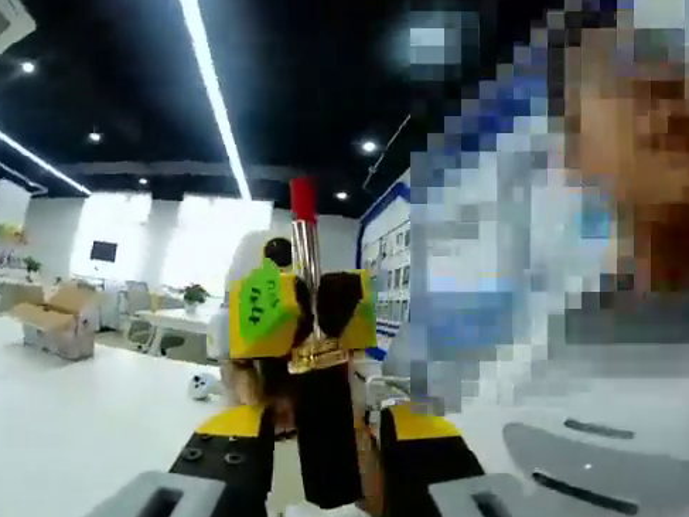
So how far away from us is the point at (343,51) in this picture?
a. 0.3 meters b. 2.2 meters c. 0.6 meters d. 1.1 meters
b
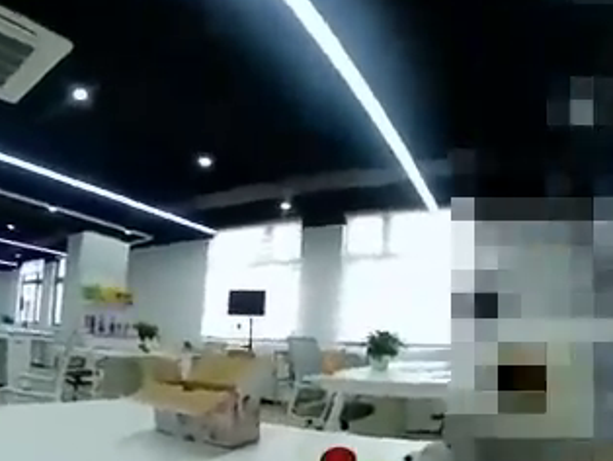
So how far away from us is the point at (186,120) in this picture?
a. 3.9 meters b. 7.6 meters
a
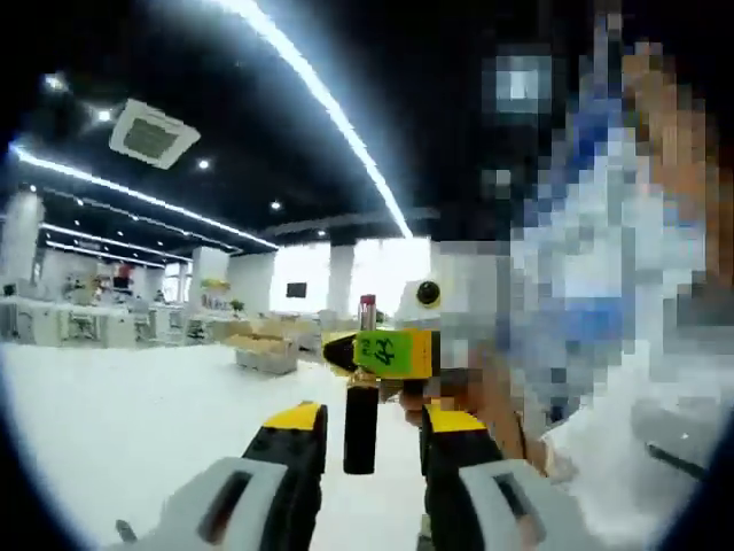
So how far away from us is the point at (330,187) in this picture?
a. 8.0 meters b. 3.9 meters c. 16.4 meters d. 33.7 meters
b
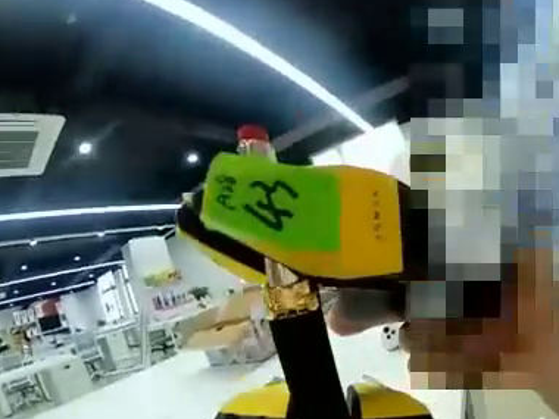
So how far away from us is the point at (349,368) in this picture?
a. 0.6 meters b. 1.2 meters c. 5.8 meters d. 2.7 meters
a
